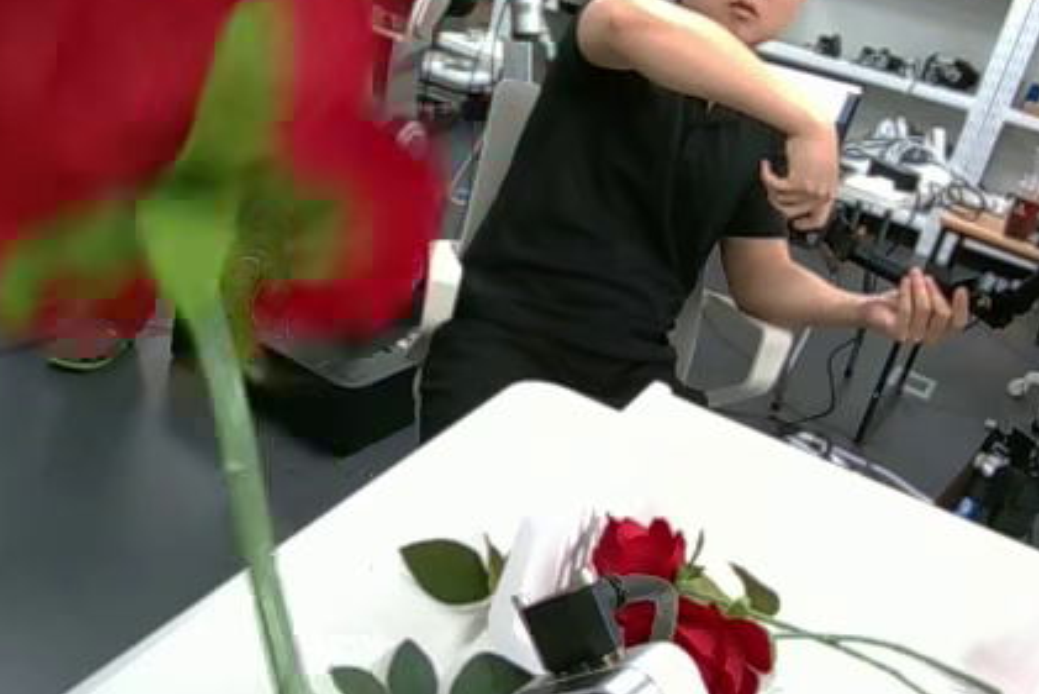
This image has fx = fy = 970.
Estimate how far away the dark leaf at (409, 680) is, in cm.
63.3
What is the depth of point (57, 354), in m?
2.282
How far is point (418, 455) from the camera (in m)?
0.862
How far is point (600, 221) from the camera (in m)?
1.302
